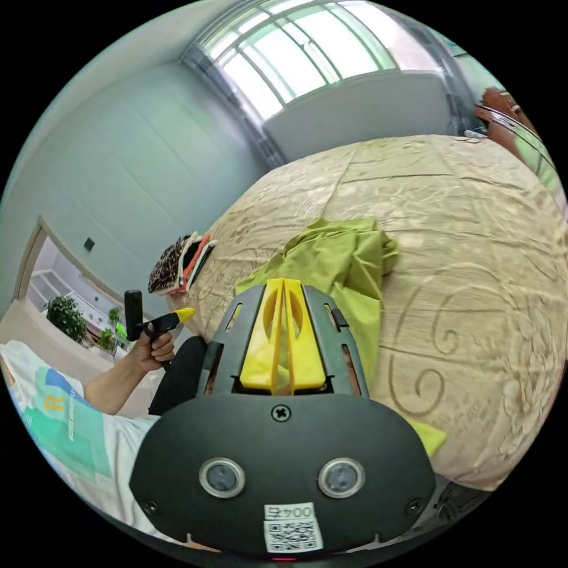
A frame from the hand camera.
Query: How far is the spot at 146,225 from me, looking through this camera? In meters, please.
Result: 1.35 m
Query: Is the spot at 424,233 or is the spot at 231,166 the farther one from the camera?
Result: the spot at 231,166
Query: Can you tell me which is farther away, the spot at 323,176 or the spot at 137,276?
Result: the spot at 137,276
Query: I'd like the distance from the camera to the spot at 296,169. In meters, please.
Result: 1.22 m
